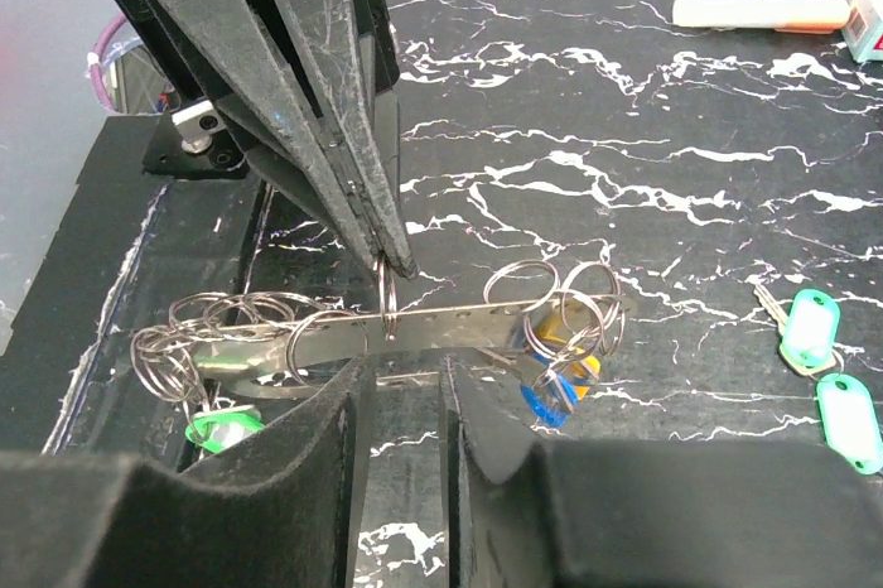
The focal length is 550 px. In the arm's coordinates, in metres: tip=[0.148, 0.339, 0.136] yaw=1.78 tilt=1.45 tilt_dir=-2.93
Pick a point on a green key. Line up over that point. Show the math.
Green key: at (845, 403)
Where the gripper would land: (423, 482)
Offset right in the image ≈ 0.202 m
Offset up in the image ≈ 0.030 m
Image right, in the arm's axes = (cos(yaw), sin(yaw)) = (cos(1.78), sin(1.78)) = (-0.208, 0.978)
Image up, in the arm's axes = (-sin(yaw), cos(yaw)) = (-0.978, -0.208)
Move = offset right · image right + offset up · image up = 0.202 · (-0.208, 0.978) + 0.030 · (-0.978, -0.208) = (-0.071, 0.191) m
Target = tip + move = (0.148, 0.339) + (-0.071, 0.191) = (0.077, 0.530) m
Distance to move = √((-0.071)² + 0.191²) = 0.204 m
Lined up before the move (within 0.02 m)? 0.204 ≥ 0.02, so no
